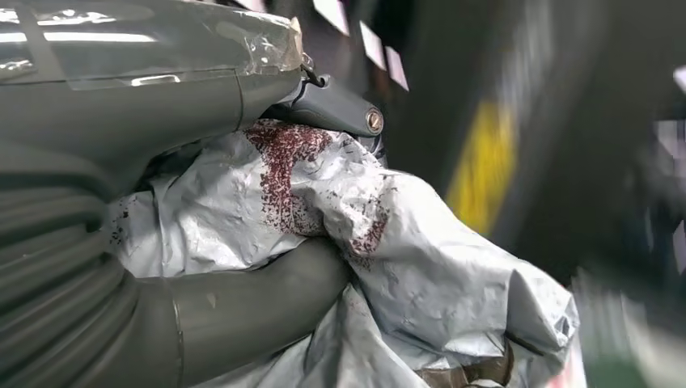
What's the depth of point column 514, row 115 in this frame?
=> 19.6 cm
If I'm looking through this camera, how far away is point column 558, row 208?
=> 19.4 cm
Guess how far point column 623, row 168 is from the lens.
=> 17.9 cm
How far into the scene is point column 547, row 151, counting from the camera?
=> 19.2 cm
